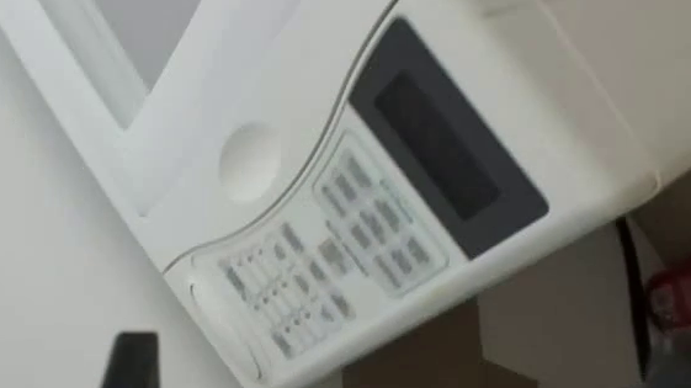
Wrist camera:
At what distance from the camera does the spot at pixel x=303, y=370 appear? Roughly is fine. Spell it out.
four hundred sixty-four millimetres
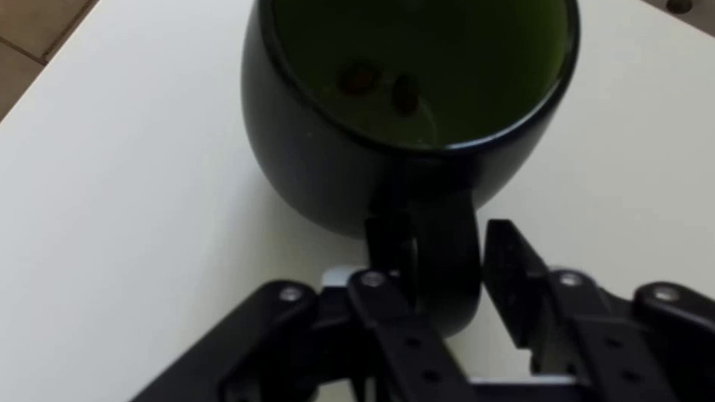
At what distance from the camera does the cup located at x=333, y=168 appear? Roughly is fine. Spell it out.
one hundred fifty-three millimetres
